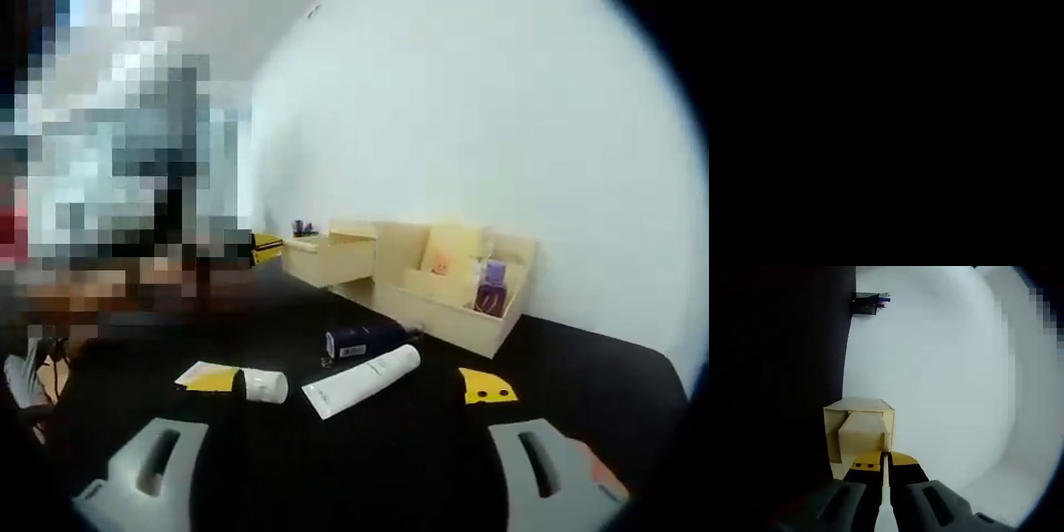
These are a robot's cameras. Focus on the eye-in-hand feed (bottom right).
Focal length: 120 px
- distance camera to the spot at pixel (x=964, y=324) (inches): 19.1
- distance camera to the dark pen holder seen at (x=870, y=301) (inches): 12.2
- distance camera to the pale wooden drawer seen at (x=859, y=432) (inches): 4.7
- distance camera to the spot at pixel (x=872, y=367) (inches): 16.8
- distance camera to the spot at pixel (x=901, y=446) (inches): 18.9
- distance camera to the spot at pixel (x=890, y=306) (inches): 16.0
